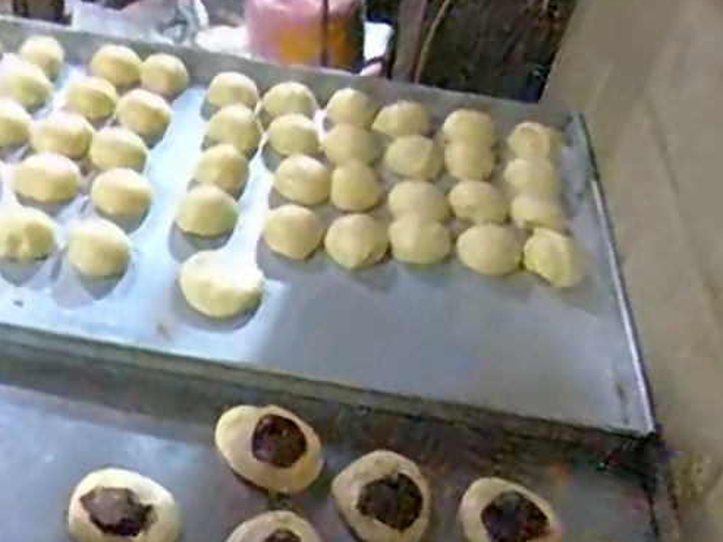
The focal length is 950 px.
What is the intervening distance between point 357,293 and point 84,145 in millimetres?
305

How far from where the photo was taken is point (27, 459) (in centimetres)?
66.4

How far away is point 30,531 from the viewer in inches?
25.00

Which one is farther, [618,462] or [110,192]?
[110,192]

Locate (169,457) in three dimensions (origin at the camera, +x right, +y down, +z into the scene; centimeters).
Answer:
(-14.0, 13.6, 68.5)

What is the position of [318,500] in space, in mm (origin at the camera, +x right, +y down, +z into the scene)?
(-31, 161, 678)

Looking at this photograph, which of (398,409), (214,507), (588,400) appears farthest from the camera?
(588,400)

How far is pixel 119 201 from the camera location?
33.65 inches

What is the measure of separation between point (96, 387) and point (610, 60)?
0.803 metres

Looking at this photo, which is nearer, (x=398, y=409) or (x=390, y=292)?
(x=398, y=409)

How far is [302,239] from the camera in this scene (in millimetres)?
875

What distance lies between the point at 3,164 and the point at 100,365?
26.3 cm

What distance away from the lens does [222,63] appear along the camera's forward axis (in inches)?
42.21

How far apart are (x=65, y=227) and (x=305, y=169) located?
0.253 m

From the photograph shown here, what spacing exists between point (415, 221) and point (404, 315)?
0.109m

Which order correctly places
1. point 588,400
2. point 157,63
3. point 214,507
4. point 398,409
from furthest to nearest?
point 157,63 → point 588,400 → point 398,409 → point 214,507

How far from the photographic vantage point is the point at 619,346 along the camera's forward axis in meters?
0.840

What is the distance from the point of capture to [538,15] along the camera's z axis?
4.037 feet

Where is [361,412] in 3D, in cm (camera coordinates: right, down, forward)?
(-0.1, 10.7, 73.3)

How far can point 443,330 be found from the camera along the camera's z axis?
2.801ft

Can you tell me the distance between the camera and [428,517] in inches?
26.80

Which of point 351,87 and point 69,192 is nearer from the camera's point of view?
point 69,192

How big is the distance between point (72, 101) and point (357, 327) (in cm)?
40.9
